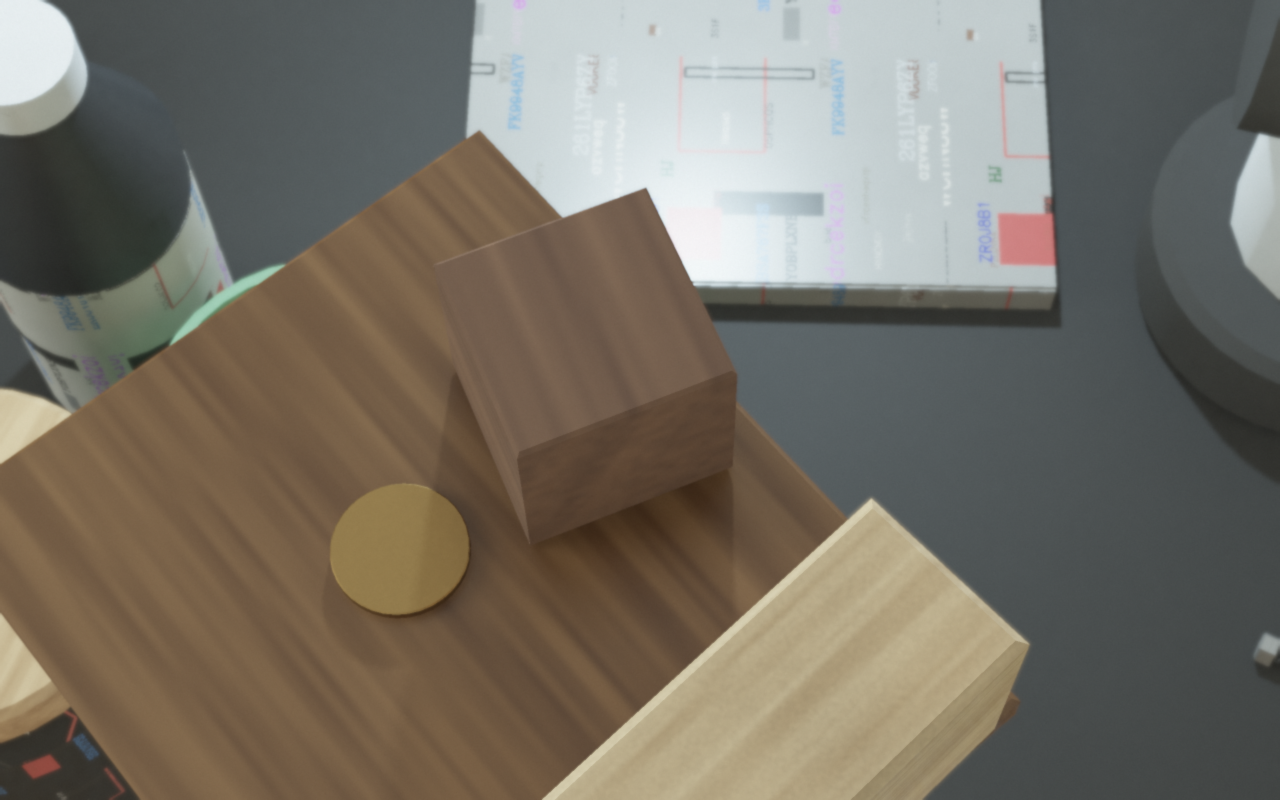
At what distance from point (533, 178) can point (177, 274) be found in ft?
0.44

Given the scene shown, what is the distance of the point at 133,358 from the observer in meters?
0.61

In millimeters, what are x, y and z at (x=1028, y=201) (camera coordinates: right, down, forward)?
(117, -60, 684)

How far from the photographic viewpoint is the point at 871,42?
71.0 centimetres

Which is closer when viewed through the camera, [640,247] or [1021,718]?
[640,247]

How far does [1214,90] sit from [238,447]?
46.0 cm

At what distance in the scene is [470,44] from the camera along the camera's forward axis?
2.383ft

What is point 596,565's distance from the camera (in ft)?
1.08

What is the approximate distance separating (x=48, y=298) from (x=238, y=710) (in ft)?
0.93

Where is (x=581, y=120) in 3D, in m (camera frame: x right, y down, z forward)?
(-0.018, -0.086, 0.699)

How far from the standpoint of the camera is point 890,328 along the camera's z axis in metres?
0.68

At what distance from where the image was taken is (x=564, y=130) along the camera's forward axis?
0.70 m

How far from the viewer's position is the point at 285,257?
0.69 metres

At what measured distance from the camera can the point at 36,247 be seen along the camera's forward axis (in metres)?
0.56

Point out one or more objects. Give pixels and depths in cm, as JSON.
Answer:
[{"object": "coin", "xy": [400, 550], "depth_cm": 32.7}, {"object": "block", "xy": [589, 364], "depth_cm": 30.7}]

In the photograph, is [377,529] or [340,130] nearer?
[377,529]

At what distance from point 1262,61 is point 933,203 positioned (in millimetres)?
157

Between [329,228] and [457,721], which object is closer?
[457,721]
